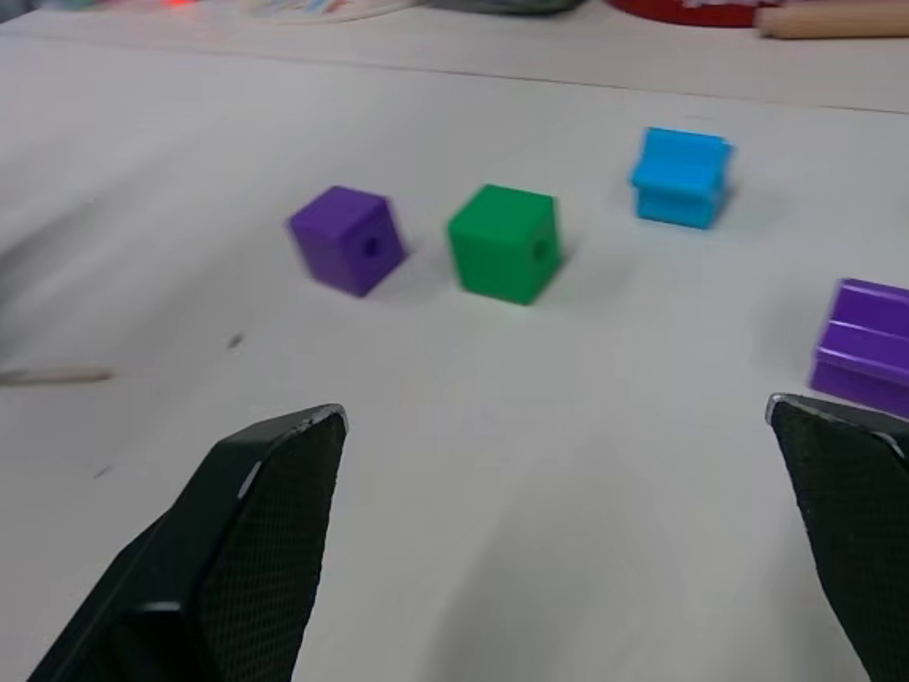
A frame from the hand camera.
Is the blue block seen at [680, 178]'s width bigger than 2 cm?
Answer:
yes
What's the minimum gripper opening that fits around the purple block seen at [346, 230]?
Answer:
approx. 3.4 cm
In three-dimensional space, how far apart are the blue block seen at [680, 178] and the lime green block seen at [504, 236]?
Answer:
approx. 6.8 cm
